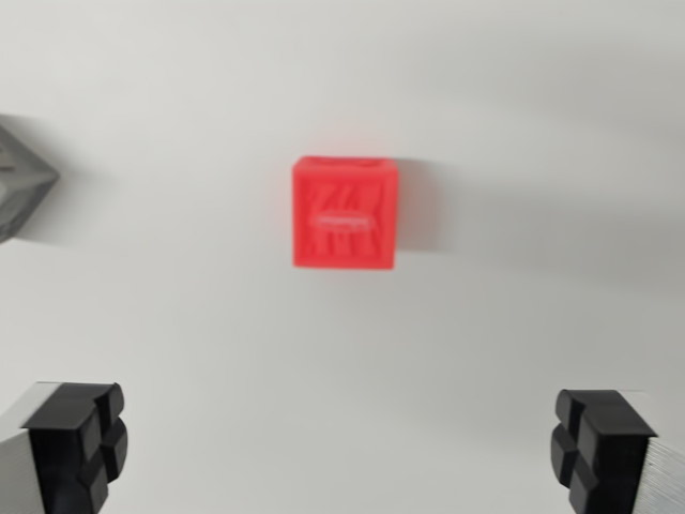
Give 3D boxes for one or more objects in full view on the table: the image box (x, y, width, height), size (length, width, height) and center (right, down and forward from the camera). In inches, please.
1. red cube: [293, 156, 105, 113], [2.1, 2.0, 2.1], [0.1, -1.1, 12.0] in

